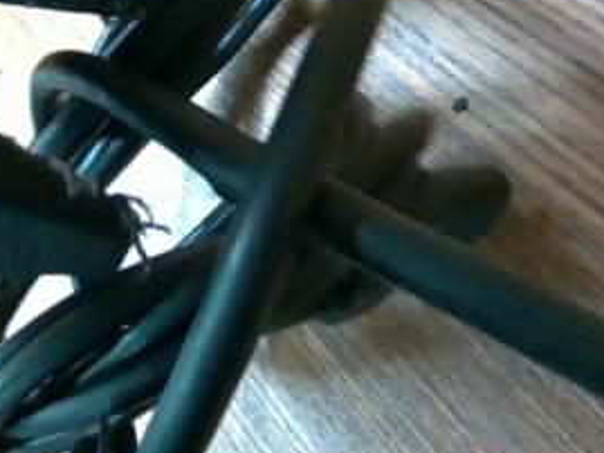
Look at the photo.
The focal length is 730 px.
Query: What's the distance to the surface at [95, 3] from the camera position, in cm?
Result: 9.6 cm
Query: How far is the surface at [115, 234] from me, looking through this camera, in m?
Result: 0.073 m
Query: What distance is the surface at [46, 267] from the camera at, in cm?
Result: 7.6 cm
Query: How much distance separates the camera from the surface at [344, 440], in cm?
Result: 17.4 cm
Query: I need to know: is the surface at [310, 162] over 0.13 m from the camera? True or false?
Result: False
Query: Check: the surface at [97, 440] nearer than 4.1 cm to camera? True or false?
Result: False
